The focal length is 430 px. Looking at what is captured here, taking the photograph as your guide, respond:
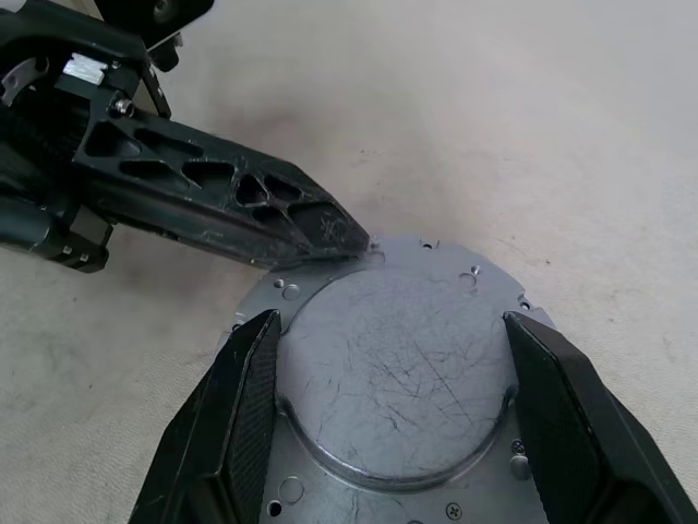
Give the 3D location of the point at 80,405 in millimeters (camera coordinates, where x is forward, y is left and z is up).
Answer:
(122, 75, -41)

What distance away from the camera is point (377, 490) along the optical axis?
8.5 cm

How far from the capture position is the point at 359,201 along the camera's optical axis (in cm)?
18.1

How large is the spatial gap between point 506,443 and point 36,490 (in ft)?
0.379

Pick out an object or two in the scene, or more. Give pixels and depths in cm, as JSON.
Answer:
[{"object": "motor housing", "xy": [394, 371], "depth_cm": 9.7}]

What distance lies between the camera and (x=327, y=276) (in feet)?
0.382

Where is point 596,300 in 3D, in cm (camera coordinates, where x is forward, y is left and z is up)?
(15.5, -9.1, -1.4)

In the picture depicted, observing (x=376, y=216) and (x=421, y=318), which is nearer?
(x=421, y=318)

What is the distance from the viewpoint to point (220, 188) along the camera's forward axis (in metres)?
0.103

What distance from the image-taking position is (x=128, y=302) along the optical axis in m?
0.141

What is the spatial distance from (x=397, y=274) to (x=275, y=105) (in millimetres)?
141

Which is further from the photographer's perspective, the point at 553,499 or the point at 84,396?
the point at 84,396

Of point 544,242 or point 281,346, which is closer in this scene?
point 281,346

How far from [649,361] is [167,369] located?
0.153m

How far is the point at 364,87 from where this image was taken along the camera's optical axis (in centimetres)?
23.3

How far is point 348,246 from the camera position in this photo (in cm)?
11.3

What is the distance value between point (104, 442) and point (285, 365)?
60 millimetres

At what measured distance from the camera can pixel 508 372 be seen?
0.096 meters
